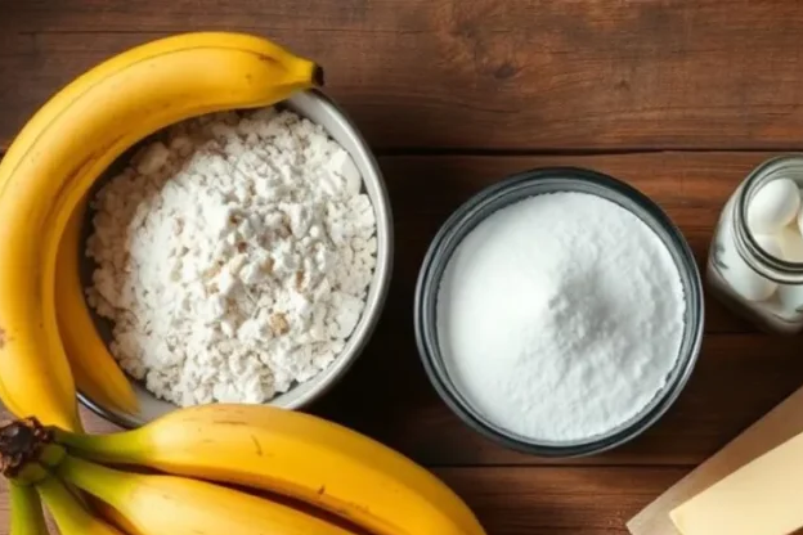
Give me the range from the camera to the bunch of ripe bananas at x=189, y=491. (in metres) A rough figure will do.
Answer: about 0.69 m
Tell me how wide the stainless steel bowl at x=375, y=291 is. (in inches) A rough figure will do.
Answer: about 6 in
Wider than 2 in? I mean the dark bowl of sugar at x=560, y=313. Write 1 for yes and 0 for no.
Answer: 1
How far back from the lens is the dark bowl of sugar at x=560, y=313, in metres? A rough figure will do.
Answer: about 0.72 m
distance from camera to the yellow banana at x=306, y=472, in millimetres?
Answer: about 709 mm
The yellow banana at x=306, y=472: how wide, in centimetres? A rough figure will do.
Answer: about 3 cm
